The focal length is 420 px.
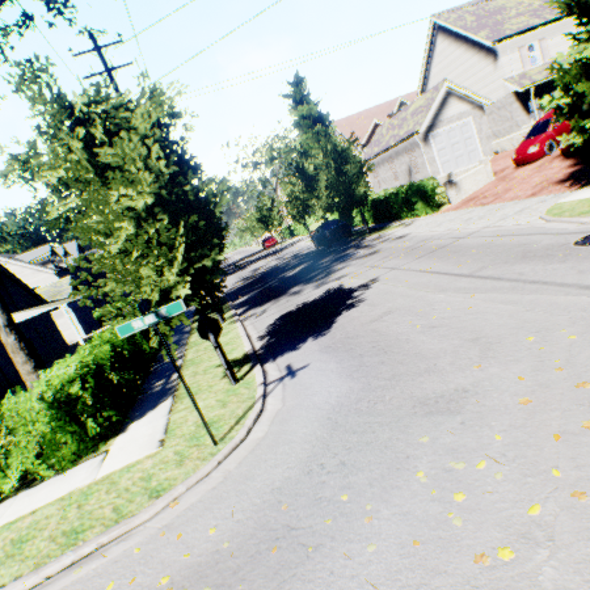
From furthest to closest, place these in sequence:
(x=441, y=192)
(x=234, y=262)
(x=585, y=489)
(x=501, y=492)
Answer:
(x=234, y=262) → (x=441, y=192) → (x=501, y=492) → (x=585, y=489)

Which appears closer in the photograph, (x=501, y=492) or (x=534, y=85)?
(x=501, y=492)

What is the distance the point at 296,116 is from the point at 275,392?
38529 mm

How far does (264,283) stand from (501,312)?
1830 cm

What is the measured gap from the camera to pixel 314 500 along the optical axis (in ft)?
14.6

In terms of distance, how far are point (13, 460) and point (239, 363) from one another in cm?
473

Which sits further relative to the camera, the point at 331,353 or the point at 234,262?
the point at 234,262

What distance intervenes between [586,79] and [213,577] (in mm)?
15428

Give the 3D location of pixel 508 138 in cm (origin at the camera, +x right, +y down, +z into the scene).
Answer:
(1413, -1029, 2740)

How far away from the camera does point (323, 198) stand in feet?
106

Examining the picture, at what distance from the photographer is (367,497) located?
13.6ft

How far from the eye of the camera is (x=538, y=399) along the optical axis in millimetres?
4478

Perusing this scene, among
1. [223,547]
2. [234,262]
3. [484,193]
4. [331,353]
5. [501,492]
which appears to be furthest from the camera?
[234,262]

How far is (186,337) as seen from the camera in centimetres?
1705

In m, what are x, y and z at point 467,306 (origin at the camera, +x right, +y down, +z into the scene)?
(3.40, 0.23, 8.05)

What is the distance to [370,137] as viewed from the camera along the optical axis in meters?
54.9

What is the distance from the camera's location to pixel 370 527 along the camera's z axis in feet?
12.3

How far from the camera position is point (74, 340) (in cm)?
4018

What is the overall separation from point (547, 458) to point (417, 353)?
3.32 m

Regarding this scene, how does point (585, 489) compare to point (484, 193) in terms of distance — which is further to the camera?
point (484, 193)

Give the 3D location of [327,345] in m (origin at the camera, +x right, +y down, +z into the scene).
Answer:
(0.74, 1.15, 9.32)

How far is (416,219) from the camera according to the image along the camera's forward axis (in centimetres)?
2397

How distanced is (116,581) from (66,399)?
15.3 feet
